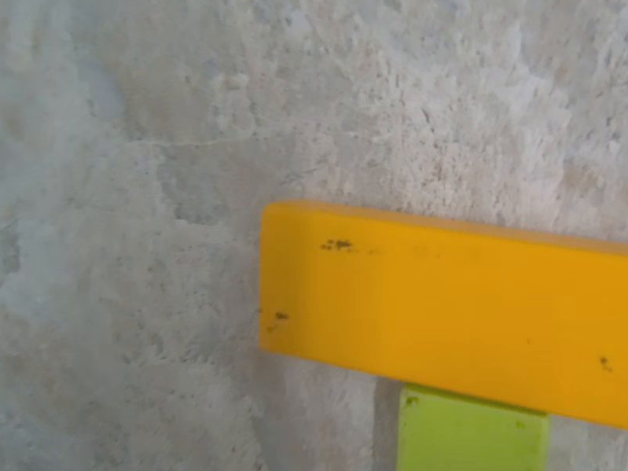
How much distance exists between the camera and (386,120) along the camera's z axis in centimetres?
11.1

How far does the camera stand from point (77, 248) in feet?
0.52

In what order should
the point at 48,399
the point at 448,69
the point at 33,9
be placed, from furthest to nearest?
the point at 48,399 → the point at 33,9 → the point at 448,69

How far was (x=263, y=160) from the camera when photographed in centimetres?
12.7

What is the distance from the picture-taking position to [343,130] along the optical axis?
0.12 m

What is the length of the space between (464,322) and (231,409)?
2.81 inches

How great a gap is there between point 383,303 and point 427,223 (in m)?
0.02

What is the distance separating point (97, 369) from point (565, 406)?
12.5 centimetres

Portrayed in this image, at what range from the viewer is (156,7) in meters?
0.14

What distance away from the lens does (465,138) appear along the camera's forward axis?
0.335 ft

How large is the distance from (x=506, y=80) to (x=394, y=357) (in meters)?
0.06

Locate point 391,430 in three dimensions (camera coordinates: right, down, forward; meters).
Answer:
(0.018, 0.042, 0.121)

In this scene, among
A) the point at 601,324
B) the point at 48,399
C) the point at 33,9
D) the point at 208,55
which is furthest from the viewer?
the point at 48,399

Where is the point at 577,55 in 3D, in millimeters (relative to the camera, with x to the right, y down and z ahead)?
(48, -32, 89)

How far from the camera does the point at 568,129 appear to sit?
3.61 inches

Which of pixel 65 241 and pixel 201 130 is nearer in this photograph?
pixel 201 130

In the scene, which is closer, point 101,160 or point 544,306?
point 544,306

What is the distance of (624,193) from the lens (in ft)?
0.29

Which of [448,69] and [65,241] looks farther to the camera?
[65,241]

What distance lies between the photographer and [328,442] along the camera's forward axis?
13.0cm

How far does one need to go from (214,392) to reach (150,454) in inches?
1.13

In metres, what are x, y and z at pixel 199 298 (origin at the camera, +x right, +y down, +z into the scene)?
(-0.026, 0.014, 0.141)

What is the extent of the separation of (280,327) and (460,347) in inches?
1.48
